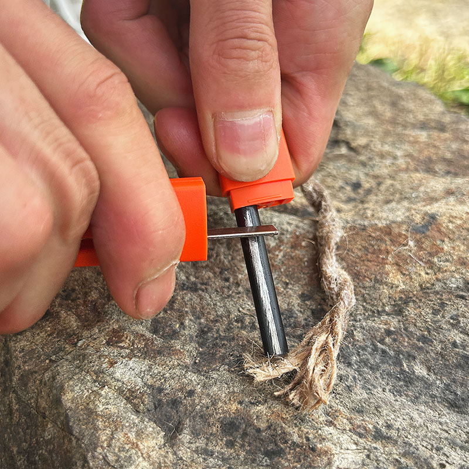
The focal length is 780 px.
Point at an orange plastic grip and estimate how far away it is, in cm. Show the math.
Pixel: (191, 221)
Edge pixels: (75, 263), (206, 209)
Size in pixels = √((206 − 75)² + (263 − 209)²) = 142 px
True size ≈ 3.3 cm
Depth = focal length × true size ÷ size in pixels = 780 × 3.3 ÷ 142 = 18.1 cm
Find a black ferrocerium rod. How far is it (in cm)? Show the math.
Pixel: (262, 285)
Edge pixels: (245, 207), (277, 354)
Size in pixels = √((277 − 245)² + (354 − 207)²) = 150 px
True size ≈ 3.6 cm
Depth = focal length × true size ÷ size in pixels = 780 × 3.6 ÷ 150 = 18.7 cm
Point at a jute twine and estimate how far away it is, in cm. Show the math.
Pixel: (323, 332)
Edge pixels: (301, 405), (325, 191)
Size in pixels = √((325 − 301)² + (405 − 191)²) = 215 px
True size ≈ 5.1 cm
Depth = focal length × true size ÷ size in pixels = 780 × 5.1 ÷ 215 = 18.5 cm
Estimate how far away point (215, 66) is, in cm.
19.0
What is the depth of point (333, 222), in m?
0.211
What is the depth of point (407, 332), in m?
0.194
